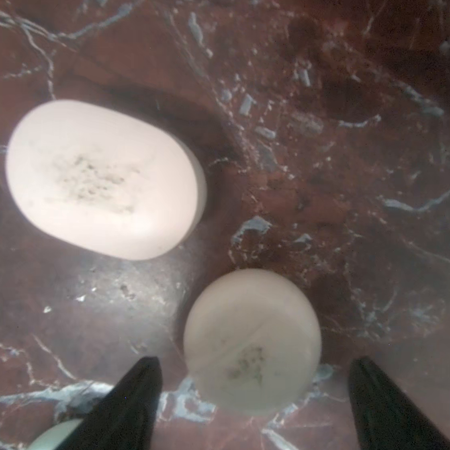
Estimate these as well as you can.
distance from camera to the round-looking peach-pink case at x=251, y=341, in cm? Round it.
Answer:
Depth: 9 centimetres.
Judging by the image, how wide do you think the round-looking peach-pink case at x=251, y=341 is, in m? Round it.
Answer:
0.05 metres wide.
